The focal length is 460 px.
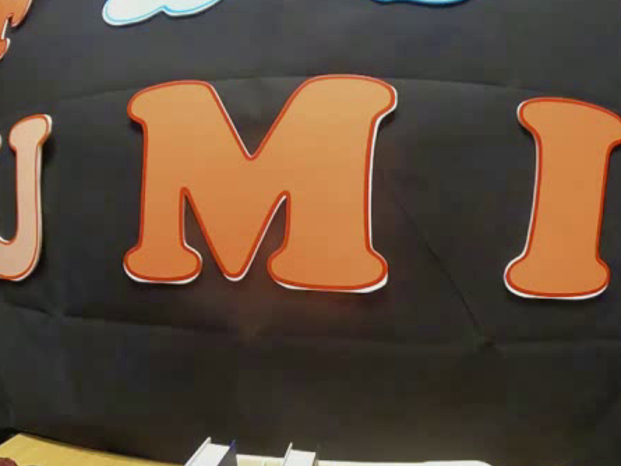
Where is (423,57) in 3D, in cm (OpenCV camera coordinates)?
(13.6, -25.9, 52.6)

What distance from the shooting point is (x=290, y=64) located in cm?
54.6

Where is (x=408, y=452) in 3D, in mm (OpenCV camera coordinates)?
(146, 376, 598)

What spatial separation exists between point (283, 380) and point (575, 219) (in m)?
0.47

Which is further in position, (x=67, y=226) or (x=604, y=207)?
(x=67, y=226)

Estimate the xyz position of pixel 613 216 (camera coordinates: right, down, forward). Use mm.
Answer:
(394, -40, 499)

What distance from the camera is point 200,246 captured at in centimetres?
57.2

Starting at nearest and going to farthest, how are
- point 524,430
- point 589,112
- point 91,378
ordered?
point 589,112, point 524,430, point 91,378

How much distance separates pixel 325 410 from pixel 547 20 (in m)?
0.71

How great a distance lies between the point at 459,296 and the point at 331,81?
34.5 centimetres

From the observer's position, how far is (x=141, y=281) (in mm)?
594

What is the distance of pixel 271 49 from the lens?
0.55 meters

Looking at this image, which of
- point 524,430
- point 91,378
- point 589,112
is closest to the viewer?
point 589,112

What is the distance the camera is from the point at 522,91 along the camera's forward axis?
507 mm

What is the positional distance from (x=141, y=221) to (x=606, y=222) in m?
0.61

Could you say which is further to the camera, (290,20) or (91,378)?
(91,378)

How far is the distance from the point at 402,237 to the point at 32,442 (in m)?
0.84

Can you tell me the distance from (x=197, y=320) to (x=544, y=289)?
0.47 meters

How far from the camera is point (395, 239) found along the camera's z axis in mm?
538

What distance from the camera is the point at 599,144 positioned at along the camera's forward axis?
0.49 metres

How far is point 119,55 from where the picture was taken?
0.58 m

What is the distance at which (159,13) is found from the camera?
22.58 inches

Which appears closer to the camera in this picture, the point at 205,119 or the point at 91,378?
the point at 205,119
